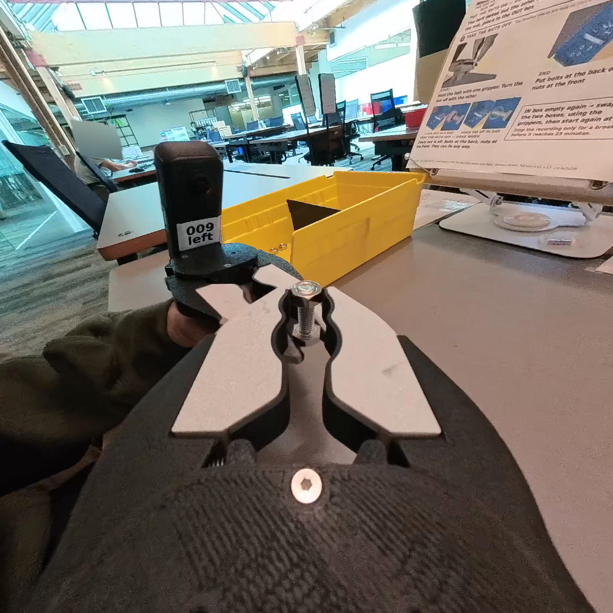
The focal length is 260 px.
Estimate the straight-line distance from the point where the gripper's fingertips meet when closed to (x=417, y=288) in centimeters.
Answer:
24.8

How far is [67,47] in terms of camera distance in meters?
4.391

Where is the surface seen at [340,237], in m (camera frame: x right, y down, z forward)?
(0.046, -0.094, 0.348)

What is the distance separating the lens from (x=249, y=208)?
18.24 inches

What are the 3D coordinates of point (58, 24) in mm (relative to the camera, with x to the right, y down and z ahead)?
(-4110, -4677, 4269)

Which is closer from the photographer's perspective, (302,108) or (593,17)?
(593,17)

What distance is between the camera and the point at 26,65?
162.03 inches

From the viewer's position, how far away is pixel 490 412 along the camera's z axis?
0.199 metres

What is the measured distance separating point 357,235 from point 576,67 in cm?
28.8

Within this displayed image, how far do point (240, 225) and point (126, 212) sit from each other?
690 mm

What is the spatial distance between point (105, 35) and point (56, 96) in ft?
4.479

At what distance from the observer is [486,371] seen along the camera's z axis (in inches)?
8.98

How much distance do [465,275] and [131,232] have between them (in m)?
0.731

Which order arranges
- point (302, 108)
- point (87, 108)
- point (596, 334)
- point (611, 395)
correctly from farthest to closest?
point (87, 108) → point (302, 108) → point (596, 334) → point (611, 395)

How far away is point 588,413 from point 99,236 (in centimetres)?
91.7

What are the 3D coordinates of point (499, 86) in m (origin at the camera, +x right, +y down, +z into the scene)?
(0.255, -0.290, 0.339)

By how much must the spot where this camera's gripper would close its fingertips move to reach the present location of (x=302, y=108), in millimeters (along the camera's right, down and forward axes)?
(-42, -1907, 2337)

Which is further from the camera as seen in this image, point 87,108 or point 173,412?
point 87,108

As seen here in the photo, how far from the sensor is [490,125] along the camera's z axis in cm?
34.5

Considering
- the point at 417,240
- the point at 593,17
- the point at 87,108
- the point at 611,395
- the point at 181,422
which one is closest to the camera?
the point at 181,422

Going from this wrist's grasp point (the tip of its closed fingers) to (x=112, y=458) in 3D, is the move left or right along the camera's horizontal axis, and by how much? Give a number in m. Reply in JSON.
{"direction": "left", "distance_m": 0.044}

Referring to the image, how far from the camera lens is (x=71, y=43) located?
4.396 m

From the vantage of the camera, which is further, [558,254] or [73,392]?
[558,254]

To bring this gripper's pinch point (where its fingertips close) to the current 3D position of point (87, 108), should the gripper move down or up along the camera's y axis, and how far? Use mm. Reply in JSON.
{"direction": "up", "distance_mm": 3827}

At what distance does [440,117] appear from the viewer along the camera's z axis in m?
0.401

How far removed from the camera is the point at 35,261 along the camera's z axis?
3282 mm

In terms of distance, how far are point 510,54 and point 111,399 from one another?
1.982 ft
